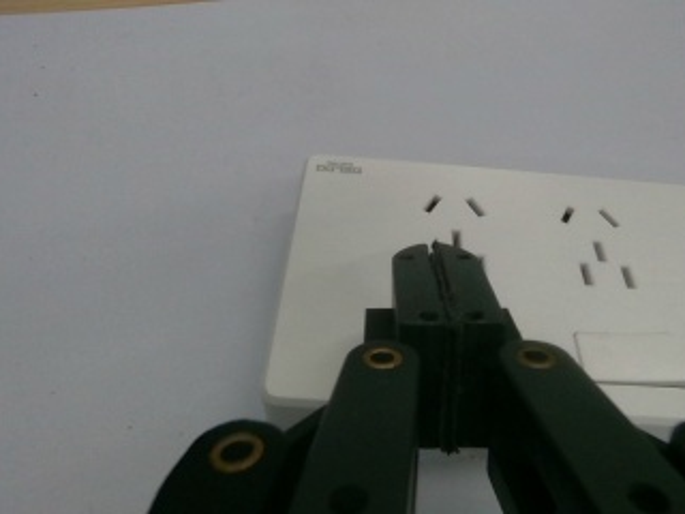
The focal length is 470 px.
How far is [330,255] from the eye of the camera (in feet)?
0.439

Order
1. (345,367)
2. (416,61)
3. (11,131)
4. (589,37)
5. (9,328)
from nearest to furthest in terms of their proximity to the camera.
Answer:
(345,367)
(9,328)
(11,131)
(416,61)
(589,37)

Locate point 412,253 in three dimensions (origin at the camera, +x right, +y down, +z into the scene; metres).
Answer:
(0.016, -0.001, 0.104)

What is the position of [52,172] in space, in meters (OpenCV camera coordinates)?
(-0.110, -0.032, 0.187)

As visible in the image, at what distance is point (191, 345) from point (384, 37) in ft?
0.652

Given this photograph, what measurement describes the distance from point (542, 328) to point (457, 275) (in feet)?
0.151

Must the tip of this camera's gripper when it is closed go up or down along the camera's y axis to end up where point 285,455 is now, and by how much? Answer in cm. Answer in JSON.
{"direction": "down", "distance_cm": 1.7}

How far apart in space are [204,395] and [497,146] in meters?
0.156

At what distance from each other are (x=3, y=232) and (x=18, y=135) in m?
0.053

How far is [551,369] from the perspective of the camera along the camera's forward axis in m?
0.067

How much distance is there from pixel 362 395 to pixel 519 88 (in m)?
0.215

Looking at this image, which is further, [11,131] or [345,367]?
[11,131]

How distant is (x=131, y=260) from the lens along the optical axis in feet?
0.531

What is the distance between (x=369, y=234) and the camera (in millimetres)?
139

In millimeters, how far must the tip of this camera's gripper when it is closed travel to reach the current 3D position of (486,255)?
32

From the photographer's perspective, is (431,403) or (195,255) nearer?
(431,403)

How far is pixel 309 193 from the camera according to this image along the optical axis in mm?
148

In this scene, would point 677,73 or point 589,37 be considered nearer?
point 677,73

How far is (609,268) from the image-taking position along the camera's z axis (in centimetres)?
13.2

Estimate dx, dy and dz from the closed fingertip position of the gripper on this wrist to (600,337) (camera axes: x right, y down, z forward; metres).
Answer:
(0.049, 0.014, 0.005)

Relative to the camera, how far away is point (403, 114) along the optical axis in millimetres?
214

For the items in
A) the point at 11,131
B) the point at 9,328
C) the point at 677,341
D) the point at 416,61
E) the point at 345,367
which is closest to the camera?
the point at 345,367

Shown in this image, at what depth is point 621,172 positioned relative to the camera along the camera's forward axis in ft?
0.637

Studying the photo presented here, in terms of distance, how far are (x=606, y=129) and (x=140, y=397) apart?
22.3 cm

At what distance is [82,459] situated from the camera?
0.406 ft

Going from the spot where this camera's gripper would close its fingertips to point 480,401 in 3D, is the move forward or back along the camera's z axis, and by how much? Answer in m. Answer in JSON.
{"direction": "back", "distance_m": 0.038}

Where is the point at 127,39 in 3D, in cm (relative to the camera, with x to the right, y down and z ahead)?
(-10.8, -11.0, 24.5)
